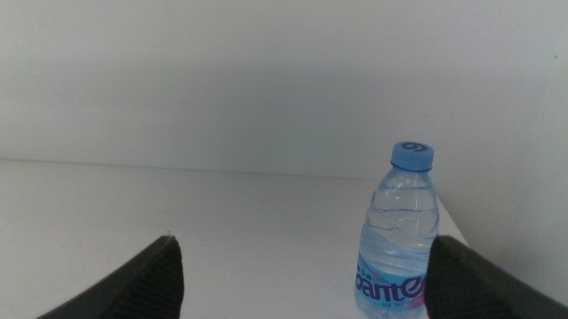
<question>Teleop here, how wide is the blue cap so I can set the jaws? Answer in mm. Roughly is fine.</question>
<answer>30mm</answer>
